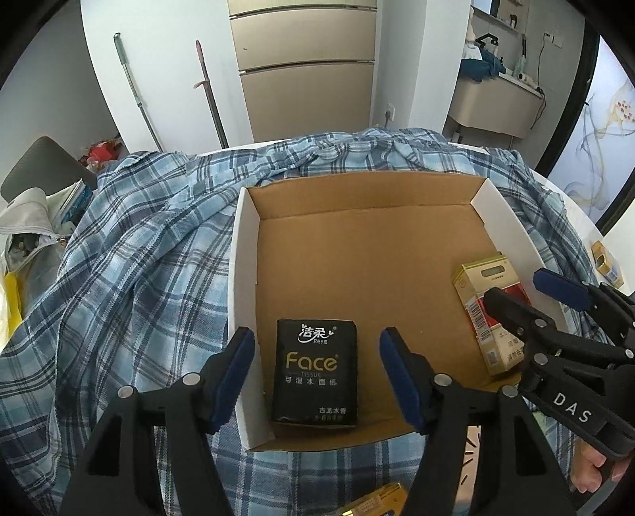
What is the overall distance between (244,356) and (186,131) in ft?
5.36

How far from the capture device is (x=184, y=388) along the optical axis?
0.07 metres

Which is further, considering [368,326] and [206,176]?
[206,176]

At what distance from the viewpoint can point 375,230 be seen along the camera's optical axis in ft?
0.68

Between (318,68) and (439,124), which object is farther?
(439,124)

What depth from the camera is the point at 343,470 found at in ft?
0.37

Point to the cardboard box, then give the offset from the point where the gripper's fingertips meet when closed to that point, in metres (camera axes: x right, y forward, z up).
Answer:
(369,255), offset (0.042, 0.063, 0.045)

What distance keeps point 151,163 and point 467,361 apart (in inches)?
16.08

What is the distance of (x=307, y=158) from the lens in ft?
0.80

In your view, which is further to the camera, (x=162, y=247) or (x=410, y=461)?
(x=162, y=247)

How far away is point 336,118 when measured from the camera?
35.74 inches

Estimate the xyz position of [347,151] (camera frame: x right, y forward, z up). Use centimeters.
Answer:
(3.2, 24.3, 12.7)

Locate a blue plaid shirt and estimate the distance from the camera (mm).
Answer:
[130,270], 161 mm

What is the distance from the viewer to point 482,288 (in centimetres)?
15.1

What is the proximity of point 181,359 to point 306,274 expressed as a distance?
0.12 m

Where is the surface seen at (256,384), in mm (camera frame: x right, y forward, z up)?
(-35, 128, -68)

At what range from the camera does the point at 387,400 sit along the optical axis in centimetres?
13.6

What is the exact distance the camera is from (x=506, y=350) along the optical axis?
0.408ft

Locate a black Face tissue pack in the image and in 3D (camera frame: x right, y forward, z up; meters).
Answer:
(316, 372), at (-0.001, 0.126, -0.058)

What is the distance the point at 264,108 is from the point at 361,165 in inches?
32.04

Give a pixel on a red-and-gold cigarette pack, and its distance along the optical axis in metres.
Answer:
(479, 291), 0.150 metres
